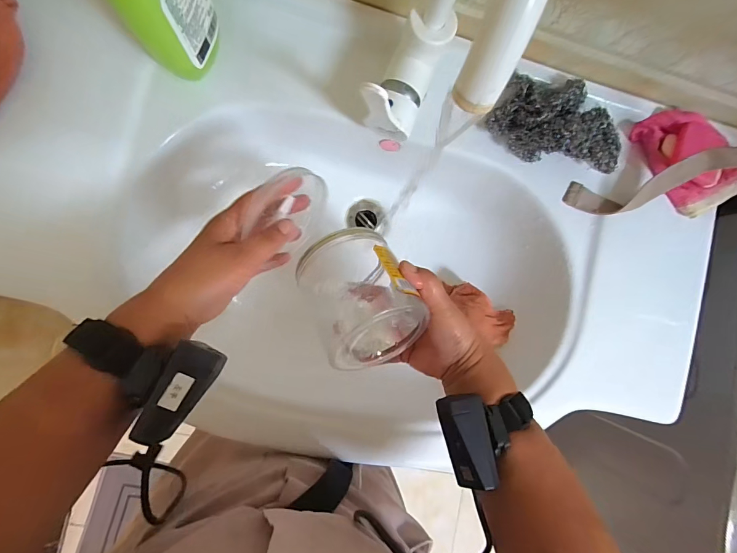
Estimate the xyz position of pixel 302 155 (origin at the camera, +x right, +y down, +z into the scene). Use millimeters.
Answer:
(-85, -156, 481)

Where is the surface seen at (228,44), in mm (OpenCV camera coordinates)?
(-155, -255, 409)

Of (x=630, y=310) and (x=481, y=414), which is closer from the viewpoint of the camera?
(x=481, y=414)

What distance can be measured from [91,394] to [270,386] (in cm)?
21.9

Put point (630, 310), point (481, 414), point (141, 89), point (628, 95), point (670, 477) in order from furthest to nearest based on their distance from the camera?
point (670, 477) > point (630, 310) > point (628, 95) > point (141, 89) > point (481, 414)

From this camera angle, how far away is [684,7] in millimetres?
358

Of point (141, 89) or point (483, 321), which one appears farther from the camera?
point (483, 321)

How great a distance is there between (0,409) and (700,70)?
2.283 feet

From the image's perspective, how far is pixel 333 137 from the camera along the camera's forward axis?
0.482 metres

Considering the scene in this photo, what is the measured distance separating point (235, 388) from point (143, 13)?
36.9 centimetres

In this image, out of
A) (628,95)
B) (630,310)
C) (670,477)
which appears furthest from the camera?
(670,477)

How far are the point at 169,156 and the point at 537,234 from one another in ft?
1.521

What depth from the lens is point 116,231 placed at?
0.408 metres

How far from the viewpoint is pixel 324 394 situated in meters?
0.452

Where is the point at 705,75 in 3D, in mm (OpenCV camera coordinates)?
(380, -226, 418)

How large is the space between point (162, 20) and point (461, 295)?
0.439 meters

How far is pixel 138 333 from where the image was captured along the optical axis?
0.838 ft

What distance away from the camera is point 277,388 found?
1.460 feet

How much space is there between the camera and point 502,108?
0.439 meters

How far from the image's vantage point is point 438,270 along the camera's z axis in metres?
0.575

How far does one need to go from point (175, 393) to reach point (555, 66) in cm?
52.2

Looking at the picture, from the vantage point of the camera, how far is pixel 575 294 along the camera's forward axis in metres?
0.472

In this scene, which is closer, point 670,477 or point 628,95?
point 628,95
